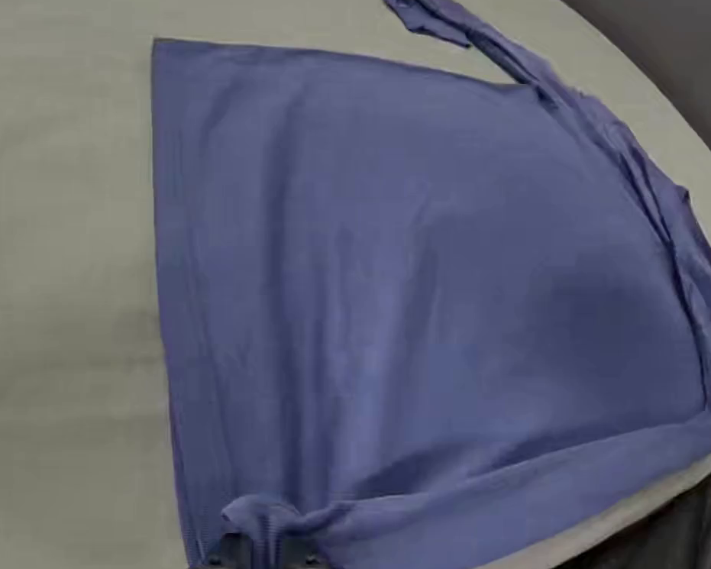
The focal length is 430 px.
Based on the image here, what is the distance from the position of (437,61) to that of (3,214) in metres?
0.439

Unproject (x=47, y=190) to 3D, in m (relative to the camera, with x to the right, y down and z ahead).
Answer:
(-0.178, -0.063, 0.212)

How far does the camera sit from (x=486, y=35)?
52.4 centimetres

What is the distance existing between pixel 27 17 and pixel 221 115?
0.961 ft

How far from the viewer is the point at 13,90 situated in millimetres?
244

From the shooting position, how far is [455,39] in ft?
1.648

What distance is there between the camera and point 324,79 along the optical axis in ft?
1.101

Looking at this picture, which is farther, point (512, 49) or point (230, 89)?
point (512, 49)

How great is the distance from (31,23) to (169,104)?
23.7 centimetres

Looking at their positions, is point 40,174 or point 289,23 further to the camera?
point 289,23

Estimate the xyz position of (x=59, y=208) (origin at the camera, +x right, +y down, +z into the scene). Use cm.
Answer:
(-16.8, -5.0, 21.1)

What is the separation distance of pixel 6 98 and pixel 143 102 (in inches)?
4.48

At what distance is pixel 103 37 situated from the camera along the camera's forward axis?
311mm

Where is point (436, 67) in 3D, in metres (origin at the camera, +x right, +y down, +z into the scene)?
(0.095, -0.232, 0.436)

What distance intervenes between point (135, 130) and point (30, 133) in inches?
2.91

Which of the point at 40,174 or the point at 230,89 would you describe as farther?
the point at 230,89

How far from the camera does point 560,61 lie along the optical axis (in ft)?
2.104

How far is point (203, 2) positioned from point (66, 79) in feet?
0.658

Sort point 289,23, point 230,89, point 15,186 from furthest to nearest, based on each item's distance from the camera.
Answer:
point 289,23
point 230,89
point 15,186

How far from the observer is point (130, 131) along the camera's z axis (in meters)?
0.251

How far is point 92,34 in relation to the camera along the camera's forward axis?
310mm

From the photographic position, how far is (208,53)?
0.298m

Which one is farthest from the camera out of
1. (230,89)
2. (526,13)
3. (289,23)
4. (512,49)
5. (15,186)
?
(526,13)
